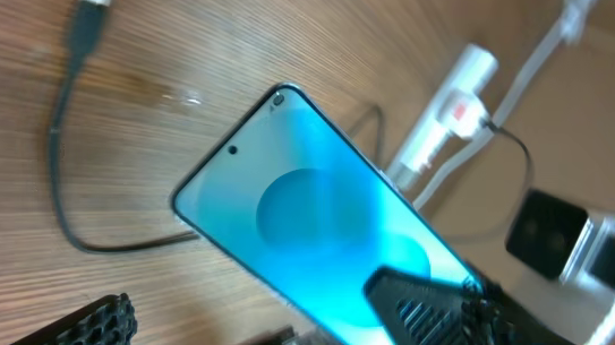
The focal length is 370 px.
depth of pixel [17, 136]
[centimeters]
17.1cm
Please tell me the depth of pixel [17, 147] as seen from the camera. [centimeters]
17.4cm
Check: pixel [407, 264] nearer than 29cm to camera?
yep
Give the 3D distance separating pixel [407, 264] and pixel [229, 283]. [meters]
0.258m
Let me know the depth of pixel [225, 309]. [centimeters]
41.0cm
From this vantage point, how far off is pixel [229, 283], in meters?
0.381m
